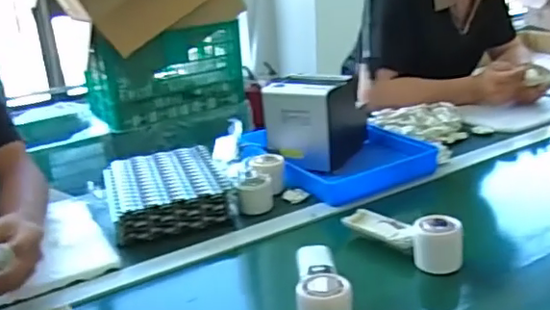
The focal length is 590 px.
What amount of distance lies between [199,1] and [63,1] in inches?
23.58

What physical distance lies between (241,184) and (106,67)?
1876mm

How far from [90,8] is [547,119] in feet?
6.153

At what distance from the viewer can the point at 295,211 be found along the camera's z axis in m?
0.919

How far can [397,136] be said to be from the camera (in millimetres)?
1141

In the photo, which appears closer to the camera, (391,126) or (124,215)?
(124,215)

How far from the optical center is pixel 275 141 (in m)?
1.058

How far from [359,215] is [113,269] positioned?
34.6 cm

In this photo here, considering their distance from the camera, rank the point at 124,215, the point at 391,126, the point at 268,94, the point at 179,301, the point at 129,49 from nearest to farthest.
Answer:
1. the point at 179,301
2. the point at 124,215
3. the point at 268,94
4. the point at 391,126
5. the point at 129,49

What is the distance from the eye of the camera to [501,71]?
1.254 metres

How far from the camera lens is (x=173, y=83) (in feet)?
9.060

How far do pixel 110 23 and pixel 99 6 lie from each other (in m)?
0.080

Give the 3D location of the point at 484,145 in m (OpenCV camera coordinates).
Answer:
(0.402, -0.018, 1.132)

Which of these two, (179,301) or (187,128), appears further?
(187,128)

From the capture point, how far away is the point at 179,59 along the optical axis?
2777mm

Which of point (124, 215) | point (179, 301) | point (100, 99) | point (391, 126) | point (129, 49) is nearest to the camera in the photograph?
point (179, 301)

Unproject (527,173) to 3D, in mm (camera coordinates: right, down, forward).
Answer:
(568, 42, 1326)

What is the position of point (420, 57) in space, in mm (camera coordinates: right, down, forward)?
(337, -226, 1363)

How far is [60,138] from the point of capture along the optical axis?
9.161 ft

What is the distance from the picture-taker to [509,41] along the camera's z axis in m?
1.550

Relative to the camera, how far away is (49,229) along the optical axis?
3.054 ft

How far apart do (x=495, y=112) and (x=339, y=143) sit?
0.482m

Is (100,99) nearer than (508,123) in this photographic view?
No
